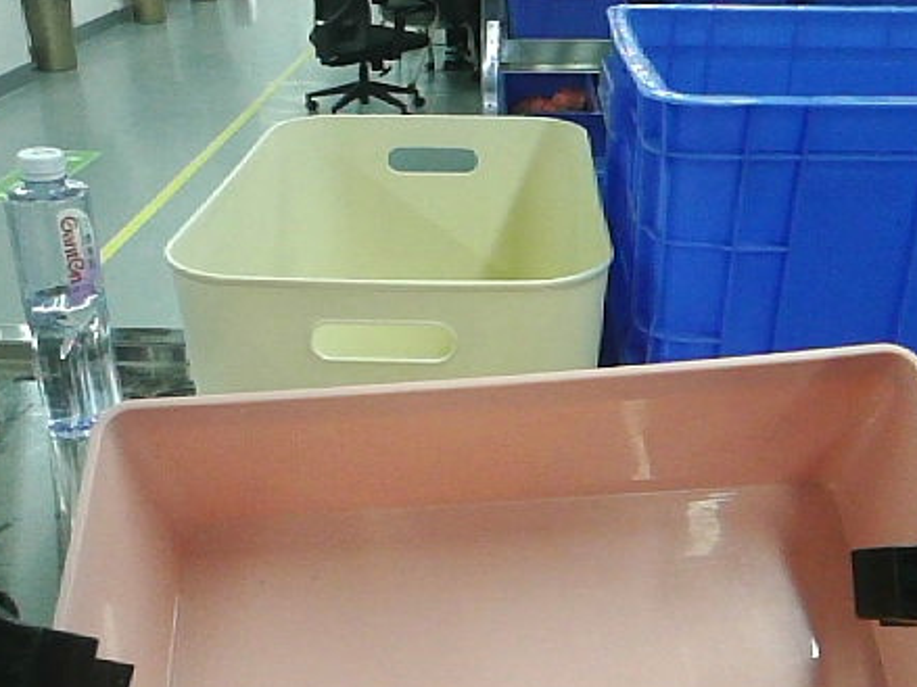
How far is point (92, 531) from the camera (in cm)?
37.6
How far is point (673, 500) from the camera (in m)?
0.473
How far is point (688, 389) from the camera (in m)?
0.407
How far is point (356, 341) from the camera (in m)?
0.941
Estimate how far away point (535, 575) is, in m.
0.458
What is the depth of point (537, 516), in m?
0.475
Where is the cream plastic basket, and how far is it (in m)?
(301, 251), 0.881 m
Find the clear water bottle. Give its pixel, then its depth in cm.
(63, 268), 78.5 cm
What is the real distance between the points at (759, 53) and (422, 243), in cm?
31.5
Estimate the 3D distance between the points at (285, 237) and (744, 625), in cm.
54.6
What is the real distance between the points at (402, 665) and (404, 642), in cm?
1.0
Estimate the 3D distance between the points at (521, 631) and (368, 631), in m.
0.066
